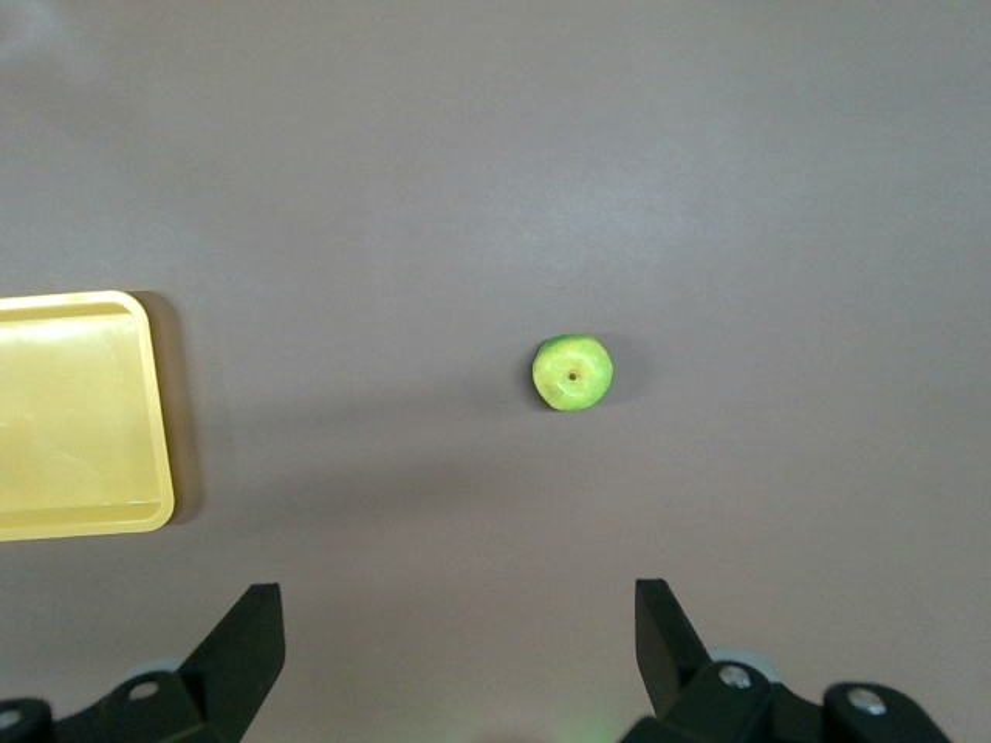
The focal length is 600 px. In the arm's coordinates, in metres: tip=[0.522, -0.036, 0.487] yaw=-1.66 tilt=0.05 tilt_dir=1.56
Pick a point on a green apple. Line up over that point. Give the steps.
Green apple: at (573, 364)
Where the gripper would land: (505, 374)
Error right in the picture ≈ 0.069 m
Error up in the picture ≈ 0.017 m
Picture right, in the arm's axes = (cos(yaw), sin(yaw)) = (cos(-1.66), sin(-1.66)) = (-0.089, -0.996)
Picture up, in the arm's axes = (-sin(yaw), cos(yaw)) = (0.996, -0.089)
Move = error right * picture right + error up * picture up = 0.069 * (-0.089, -0.996) + 0.017 * (0.996, -0.089) = (0.011, -0.070) m
Goal = tip + move = (0.522, -0.036) + (0.011, -0.070) = (0.533, -0.106) m
Distance to move = sqrt(0.011^2 + (-0.070)^2) = 0.071 m
Lined up before the move (within 0.02 m)? 0.071 >= 0.02, so no
